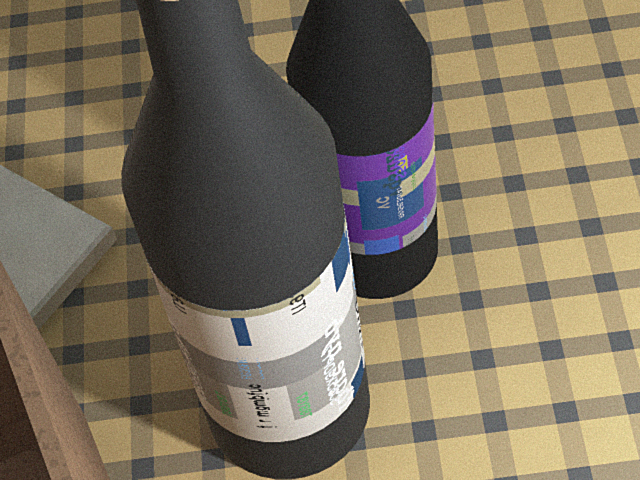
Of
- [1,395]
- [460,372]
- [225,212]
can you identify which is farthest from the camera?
[460,372]

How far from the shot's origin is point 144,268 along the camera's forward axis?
26.44 inches

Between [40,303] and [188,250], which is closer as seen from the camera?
[188,250]

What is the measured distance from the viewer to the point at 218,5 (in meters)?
0.388

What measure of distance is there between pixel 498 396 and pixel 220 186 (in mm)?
233

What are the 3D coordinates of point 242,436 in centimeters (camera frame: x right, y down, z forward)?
(-3.3, 8.4, 57.1)

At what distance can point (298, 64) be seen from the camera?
0.536 metres

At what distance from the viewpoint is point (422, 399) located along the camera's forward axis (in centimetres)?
61.7

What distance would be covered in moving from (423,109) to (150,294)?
187mm

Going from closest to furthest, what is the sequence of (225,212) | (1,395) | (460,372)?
(225,212), (1,395), (460,372)

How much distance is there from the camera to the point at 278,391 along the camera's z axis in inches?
20.88

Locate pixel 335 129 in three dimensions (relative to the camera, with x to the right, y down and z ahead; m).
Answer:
(0.006, -0.045, 0.541)

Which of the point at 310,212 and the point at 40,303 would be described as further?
the point at 40,303

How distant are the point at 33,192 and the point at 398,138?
225mm

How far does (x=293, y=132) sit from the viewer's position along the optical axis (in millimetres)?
440

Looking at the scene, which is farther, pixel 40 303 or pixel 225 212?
pixel 40 303

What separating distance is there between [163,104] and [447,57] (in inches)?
13.12

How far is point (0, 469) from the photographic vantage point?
0.614 m

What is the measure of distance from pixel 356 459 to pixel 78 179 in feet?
0.721

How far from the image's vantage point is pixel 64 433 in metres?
0.470

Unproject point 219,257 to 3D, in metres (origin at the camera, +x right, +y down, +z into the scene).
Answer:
(-0.034, 0.006, 0.448)

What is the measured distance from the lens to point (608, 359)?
62.0 centimetres
